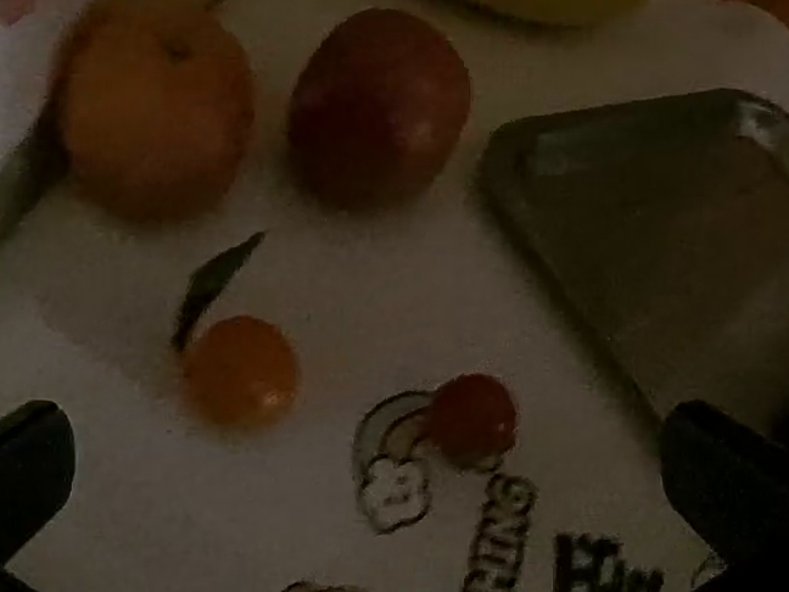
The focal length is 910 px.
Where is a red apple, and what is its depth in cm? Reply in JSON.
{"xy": [379, 107], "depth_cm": 27.9}
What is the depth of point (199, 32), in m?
0.279
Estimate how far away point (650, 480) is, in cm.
27.1
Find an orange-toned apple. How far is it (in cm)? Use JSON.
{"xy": [157, 107], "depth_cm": 26.0}
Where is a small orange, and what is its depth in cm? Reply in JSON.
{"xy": [239, 369], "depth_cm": 23.4}
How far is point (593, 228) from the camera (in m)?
0.351
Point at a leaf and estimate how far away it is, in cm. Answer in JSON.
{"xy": [218, 284], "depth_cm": 25.2}
